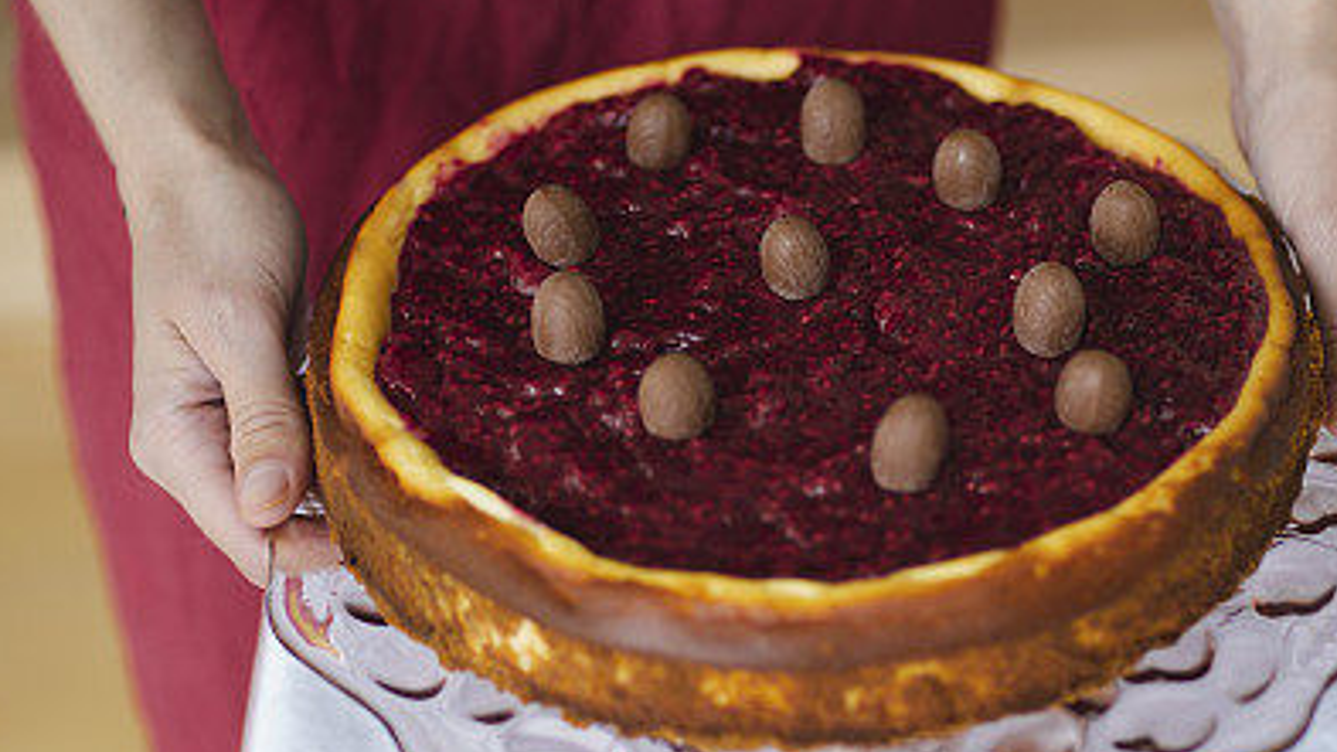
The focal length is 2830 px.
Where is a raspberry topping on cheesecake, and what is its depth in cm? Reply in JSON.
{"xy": [814, 345], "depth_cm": 83.1}
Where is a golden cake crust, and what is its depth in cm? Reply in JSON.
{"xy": [797, 620], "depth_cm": 73.2}
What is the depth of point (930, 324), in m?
0.839
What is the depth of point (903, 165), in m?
0.908
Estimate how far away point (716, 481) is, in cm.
78.1
